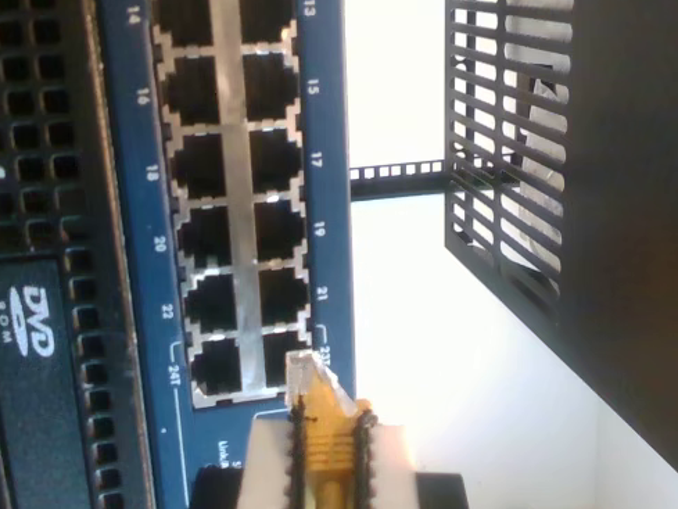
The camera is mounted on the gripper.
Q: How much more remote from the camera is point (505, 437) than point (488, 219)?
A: about 2.24 metres
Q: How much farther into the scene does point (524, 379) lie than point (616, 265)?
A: about 2.32 metres
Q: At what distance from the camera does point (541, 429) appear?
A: about 2.79 metres
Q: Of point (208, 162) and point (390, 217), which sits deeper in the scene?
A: point (390, 217)
